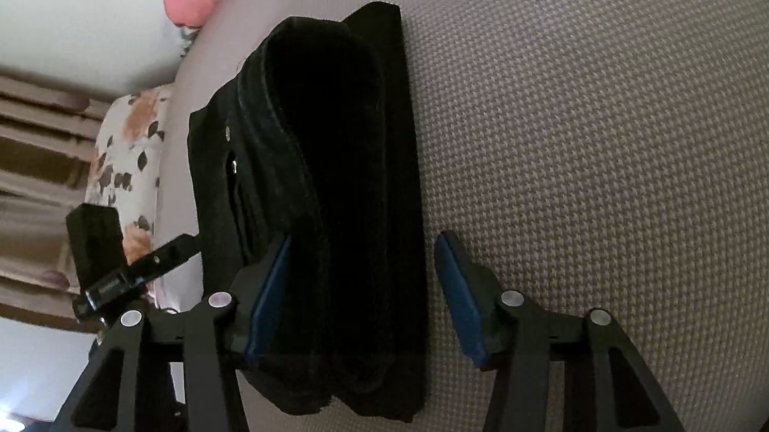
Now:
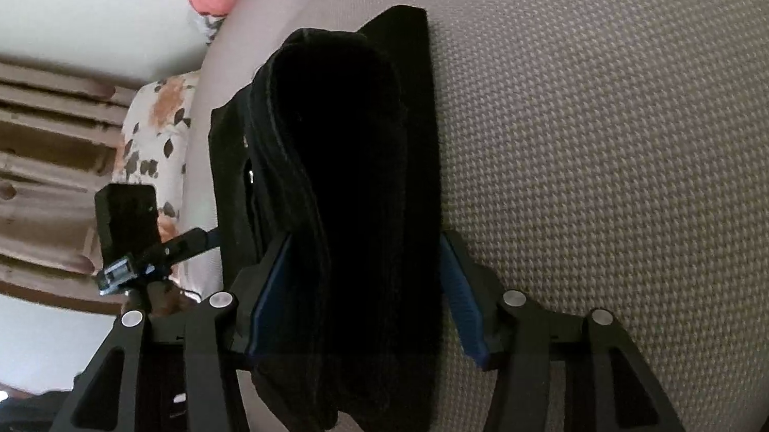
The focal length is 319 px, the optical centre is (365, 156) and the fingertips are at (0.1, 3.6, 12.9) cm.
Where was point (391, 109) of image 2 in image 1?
[375, 99]
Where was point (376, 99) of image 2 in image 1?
[355, 88]
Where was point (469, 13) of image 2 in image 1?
[444, 9]
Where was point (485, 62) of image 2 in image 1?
[460, 55]
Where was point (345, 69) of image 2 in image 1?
[328, 58]
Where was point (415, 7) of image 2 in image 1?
[390, 3]
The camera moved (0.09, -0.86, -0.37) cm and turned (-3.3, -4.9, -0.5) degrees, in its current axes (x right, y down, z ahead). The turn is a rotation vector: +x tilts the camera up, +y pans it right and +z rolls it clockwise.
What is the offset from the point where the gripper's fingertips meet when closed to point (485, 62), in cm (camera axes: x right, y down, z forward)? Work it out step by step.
Match in image 1: (460, 55)
Lens distortion: small
Corrected for the turn = (460, 55) rotated by (3.3, 4.9, 0.5) degrees = (494, 32)
Parallax in y = 32 - 62 = -30 px
Pixels from centre = 32 - 156 = -124 px
Depth = (focal length * move down - pixels from centre * move ahead) / parallax = (319 * (-0.86) - (-124) * (-0.37)) / (-30) = (-274.34 - 45.88) / (-30) = -320.22 / (-30) = 10.7 cm
Right of the camera ≈ 4.4 cm
Down from the camera ≈ -3.4 cm
From the fingertips = (right, down, depth) - fingertips = (4.4, -3.4, 10.7) - (0.1, 3.6, 12.9) = (4.3, -7.0, -2.2) cm
Between the fingers? no
